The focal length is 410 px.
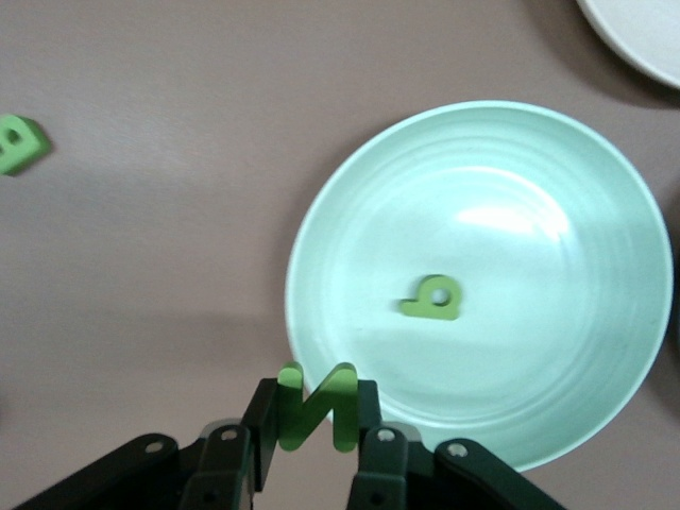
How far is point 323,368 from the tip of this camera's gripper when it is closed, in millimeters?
58

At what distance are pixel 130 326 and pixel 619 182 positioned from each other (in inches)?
10.81

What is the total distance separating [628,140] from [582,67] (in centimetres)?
4.8

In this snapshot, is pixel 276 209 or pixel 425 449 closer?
pixel 425 449

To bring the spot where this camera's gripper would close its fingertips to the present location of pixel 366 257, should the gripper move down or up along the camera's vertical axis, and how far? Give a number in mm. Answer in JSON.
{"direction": "up", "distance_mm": 63}

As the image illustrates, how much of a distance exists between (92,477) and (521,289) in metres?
0.21

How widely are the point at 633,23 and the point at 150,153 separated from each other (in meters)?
0.26

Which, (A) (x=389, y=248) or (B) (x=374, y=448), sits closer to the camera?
(B) (x=374, y=448)

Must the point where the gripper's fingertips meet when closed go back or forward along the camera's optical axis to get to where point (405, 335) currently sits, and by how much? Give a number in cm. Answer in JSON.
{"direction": "forward", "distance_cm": 7.1}

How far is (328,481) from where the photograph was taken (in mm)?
254

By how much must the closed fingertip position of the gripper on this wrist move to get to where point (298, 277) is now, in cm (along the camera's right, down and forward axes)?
(-1.2, -5.3, 4.4)

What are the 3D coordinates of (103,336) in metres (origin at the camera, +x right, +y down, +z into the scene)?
(-0.139, 0.044, 0.236)

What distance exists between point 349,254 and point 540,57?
147 mm

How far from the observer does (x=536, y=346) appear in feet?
0.78

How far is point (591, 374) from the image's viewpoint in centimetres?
23.0

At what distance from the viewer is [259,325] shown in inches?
9.35

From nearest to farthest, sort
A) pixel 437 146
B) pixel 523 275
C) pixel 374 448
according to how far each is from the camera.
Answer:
1. pixel 374 448
2. pixel 437 146
3. pixel 523 275

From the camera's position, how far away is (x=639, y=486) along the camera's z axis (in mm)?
259

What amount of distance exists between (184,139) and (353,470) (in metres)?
0.22

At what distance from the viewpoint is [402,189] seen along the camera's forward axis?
0.724 ft

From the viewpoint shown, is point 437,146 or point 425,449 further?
point 437,146

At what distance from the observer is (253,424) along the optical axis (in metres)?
0.13

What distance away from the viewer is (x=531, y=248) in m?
0.23

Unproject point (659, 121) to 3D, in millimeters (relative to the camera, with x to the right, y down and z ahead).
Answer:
(174, -76, 225)

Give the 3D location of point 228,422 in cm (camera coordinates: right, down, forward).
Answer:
(-3.5, 5.0, 12.5)

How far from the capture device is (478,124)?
20.4cm

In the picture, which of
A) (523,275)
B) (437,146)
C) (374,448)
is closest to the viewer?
(374,448)
